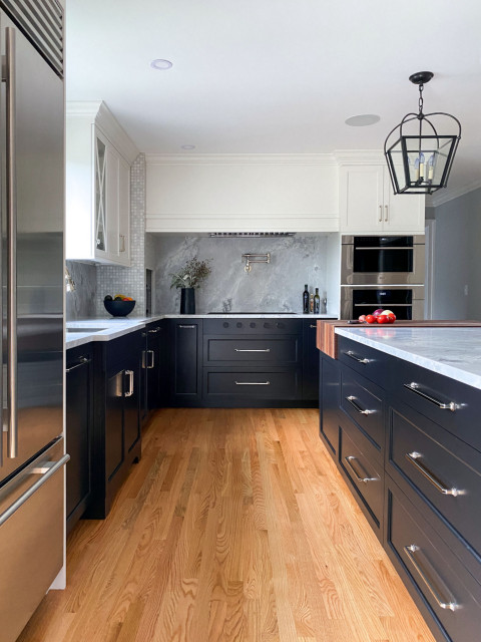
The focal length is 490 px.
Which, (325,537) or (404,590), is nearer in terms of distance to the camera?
(404,590)

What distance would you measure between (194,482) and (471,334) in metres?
1.64

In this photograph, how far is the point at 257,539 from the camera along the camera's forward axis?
82.0 inches

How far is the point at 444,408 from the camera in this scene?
1.32 m

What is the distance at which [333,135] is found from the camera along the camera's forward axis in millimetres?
4039

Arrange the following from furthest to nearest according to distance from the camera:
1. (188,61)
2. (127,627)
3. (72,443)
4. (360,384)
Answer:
(188,61), (360,384), (72,443), (127,627)

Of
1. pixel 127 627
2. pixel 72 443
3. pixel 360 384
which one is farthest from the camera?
pixel 360 384

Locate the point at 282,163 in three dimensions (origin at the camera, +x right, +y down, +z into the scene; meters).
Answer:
(0.39, -1.48, 4.55)

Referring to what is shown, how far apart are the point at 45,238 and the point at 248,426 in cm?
279

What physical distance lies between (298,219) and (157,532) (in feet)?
10.5

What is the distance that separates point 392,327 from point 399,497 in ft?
4.10

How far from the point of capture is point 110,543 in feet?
6.68

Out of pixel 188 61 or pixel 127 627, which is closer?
pixel 127 627

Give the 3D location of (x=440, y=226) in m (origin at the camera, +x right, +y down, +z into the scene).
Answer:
(2.71, -1.28, 6.59)

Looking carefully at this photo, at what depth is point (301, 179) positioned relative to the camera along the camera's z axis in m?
4.57

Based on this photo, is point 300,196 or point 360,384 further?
point 300,196

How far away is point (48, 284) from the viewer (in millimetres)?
1477

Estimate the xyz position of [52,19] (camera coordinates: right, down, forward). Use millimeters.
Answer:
(-590, -946, 1528)

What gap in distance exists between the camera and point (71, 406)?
1922 millimetres

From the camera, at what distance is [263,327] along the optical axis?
450 cm

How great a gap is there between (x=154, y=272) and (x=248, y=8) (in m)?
3.12

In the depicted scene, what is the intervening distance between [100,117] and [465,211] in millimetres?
4460

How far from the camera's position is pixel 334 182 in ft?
15.0
